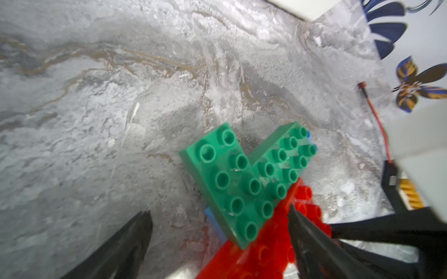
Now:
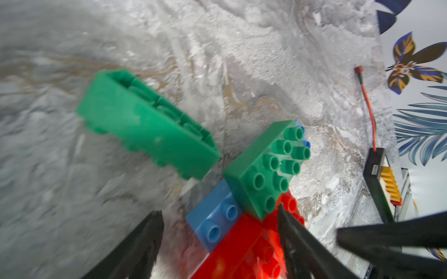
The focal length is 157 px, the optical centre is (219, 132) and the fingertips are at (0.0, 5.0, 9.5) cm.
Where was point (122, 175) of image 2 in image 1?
[162, 139]
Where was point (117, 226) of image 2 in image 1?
[155, 178]
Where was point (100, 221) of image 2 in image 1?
[144, 171]
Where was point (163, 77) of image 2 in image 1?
[196, 71]
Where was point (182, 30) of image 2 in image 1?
[210, 40]
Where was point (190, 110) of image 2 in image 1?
[214, 97]
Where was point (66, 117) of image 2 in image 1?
[129, 89]
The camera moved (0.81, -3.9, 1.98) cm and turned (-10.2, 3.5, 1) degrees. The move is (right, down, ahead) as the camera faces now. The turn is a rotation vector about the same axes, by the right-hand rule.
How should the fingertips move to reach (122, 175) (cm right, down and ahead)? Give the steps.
Match in image 1: (162, 139)
Lens distortion: small
Corrected for the turn = (162, 139) rotated by (10.2, -3.5, -1) degrees = (150, 112)
Shift in y = 112 - 175 = -63 px
Pixels from centre = 112 - 132 = -20 px
Depth = (focal length × move down - pixels from centre × move ahead) / shift = (157 × (-3.9) - (-20) × 1.98) / (-63) = (-612.3 - (-39.6)) / (-63) = -572.7 / (-63) = 9.1 cm
Right of the camera = (x - centre x) × depth / focal length = (122 - 219) × 9.1 / 157 = -5.6 cm
Down from the camera = (y - centre y) × depth / focal length = (175 - 132) × 9.1 / 157 = 2.5 cm
From the fingertips = (right, down, depth) - fingertips = (-5.6, 2.5, 9.1) - (0.0, 5.0, 9.5) = (-5.6, -2.5, -0.4) cm
If I closed now, would that point be between the fingertips? no
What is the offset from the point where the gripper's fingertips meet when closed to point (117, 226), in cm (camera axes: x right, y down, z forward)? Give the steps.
Match in image 1: (155, 178)
Lens distortion: small
Corrected for the turn = (155, 178) rotated by (10.2, -3.5, -1) degrees = (147, 151)
Shift in y = 151 - 226 = -75 px
Pixels from centre = 151 - 132 = 19 px
Depth = (focal length × move down - pixels from centre × move ahead) / shift = (157 × (-3.9) - 19 × 1.98) / (-75) = (-612.3 - 37.62) / (-75) = -649.92 / (-75) = 8.7 cm
Right of the camera ≈ -5.7 cm
Down from the camera ≈ 4.9 cm
From the fingertips = (right, down, depth) - fingertips = (-5.7, 4.9, 8.7) - (0.0, 5.0, 9.5) = (-5.7, -0.1, -0.8) cm
If I closed now, would that point be between the fingertips? no
